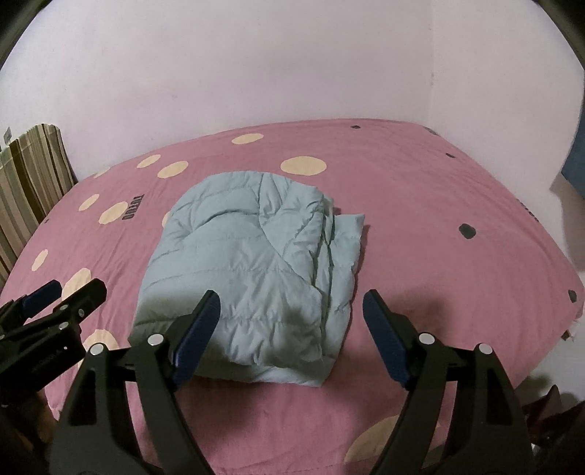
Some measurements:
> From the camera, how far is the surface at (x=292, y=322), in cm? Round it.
About 18 cm
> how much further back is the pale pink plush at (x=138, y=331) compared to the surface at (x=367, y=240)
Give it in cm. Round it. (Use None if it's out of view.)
None
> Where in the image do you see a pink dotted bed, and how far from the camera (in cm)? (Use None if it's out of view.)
(x=421, y=205), 38 cm
